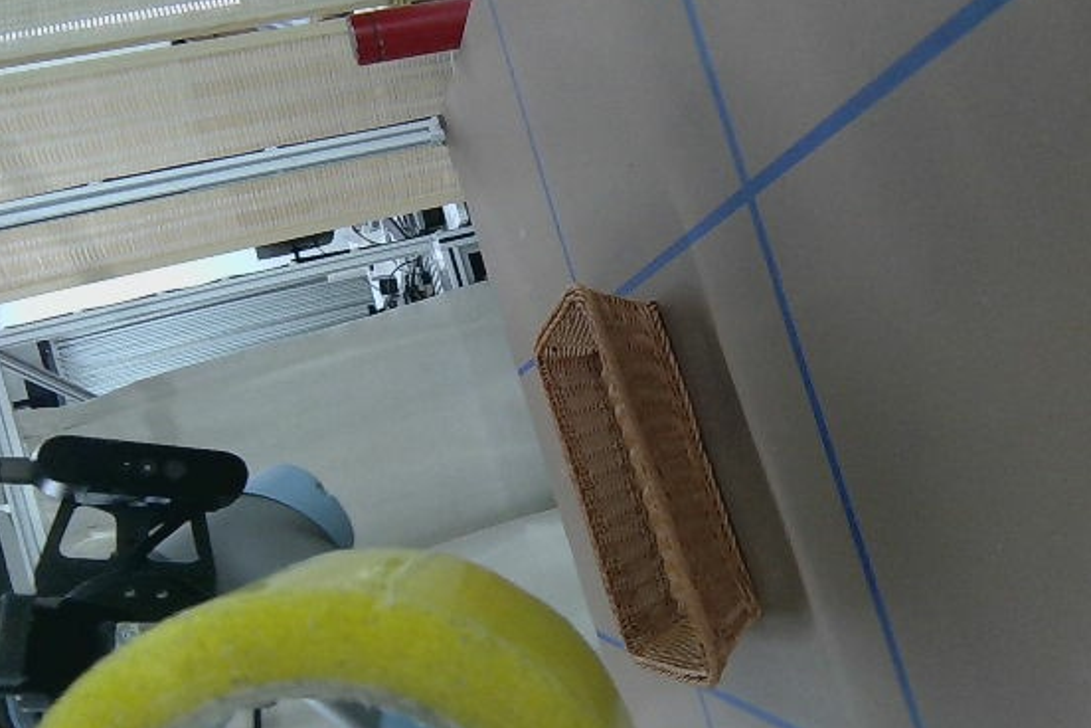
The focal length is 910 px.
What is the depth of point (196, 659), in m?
0.119
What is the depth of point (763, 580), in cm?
70.9
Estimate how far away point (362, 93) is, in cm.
175.6
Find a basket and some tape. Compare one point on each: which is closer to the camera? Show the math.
Basket: pixel (623, 410), depth ~ 70.7 cm
Tape: pixel (431, 637), depth ~ 11.6 cm
Depths: 11.6 < 70.7
Closer to the camera: tape
